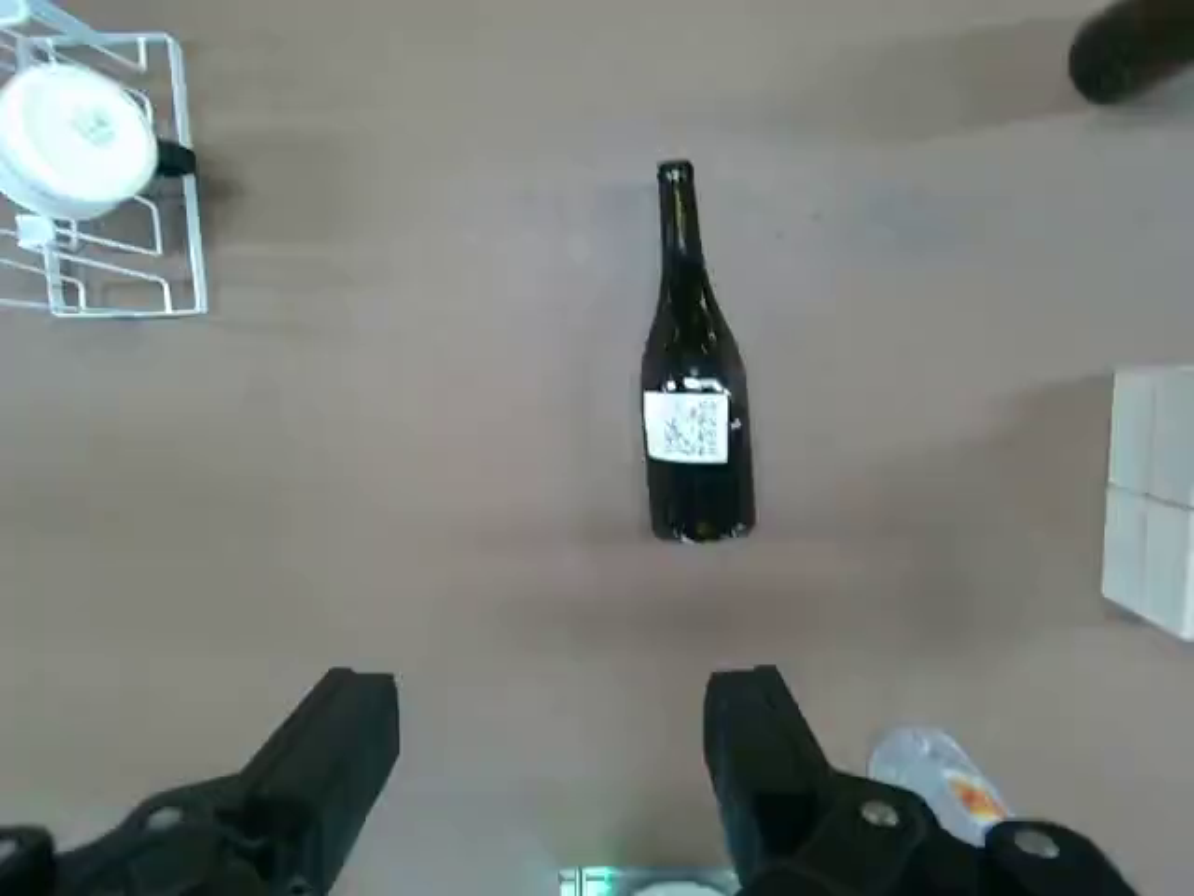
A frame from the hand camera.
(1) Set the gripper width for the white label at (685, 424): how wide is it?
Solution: approx. 63 mm
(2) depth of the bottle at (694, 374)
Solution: approx. 546 mm
